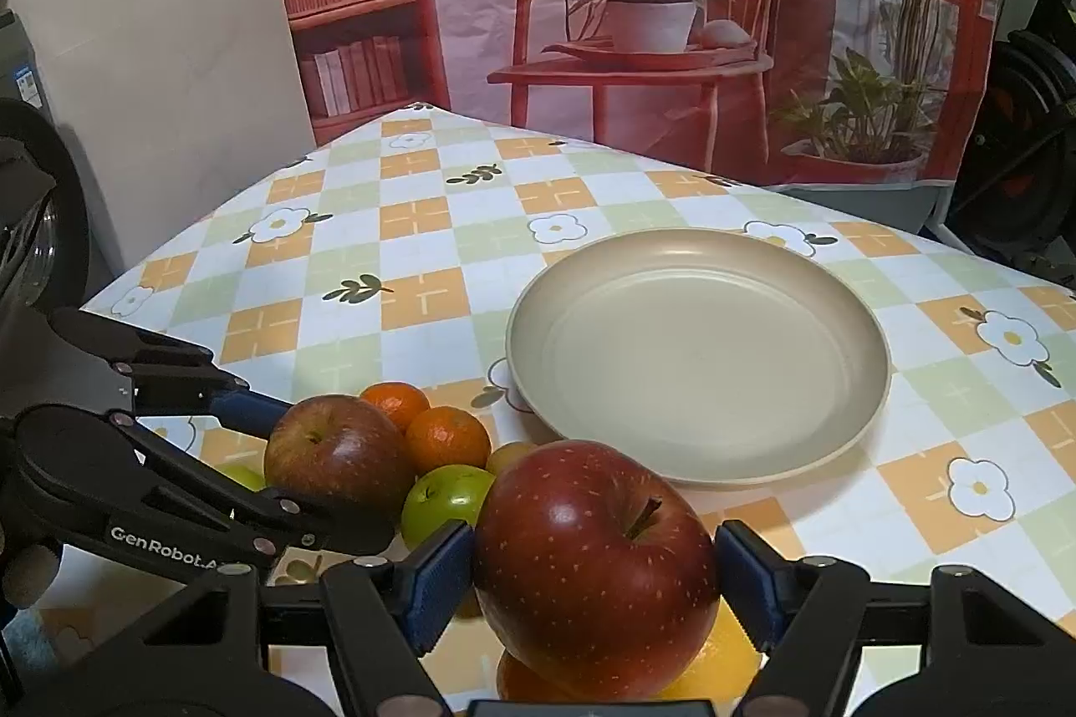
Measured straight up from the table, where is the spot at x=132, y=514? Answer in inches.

around 4.4 in

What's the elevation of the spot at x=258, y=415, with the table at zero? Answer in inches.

around 1.9 in

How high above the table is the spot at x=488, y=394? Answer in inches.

around 0.0 in

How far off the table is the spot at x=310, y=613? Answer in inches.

around 5.5 in

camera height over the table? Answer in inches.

around 8.8 in

